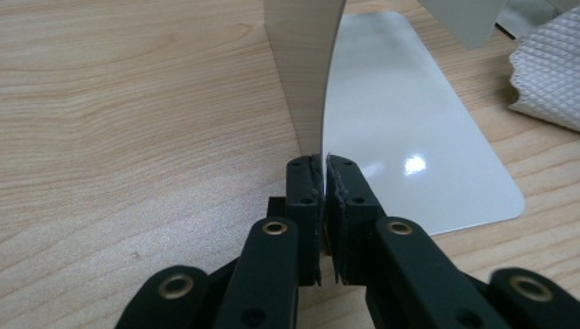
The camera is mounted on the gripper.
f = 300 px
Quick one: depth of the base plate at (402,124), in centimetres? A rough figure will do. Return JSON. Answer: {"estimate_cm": 13}
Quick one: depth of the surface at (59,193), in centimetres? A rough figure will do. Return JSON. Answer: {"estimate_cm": 11}
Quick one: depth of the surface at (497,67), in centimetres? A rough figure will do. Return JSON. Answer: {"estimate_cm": 17}
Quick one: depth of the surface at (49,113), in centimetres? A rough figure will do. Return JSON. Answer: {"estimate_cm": 13}
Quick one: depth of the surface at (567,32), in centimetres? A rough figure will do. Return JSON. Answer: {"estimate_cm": 14}
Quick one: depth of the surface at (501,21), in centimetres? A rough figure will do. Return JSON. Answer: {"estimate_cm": 19}
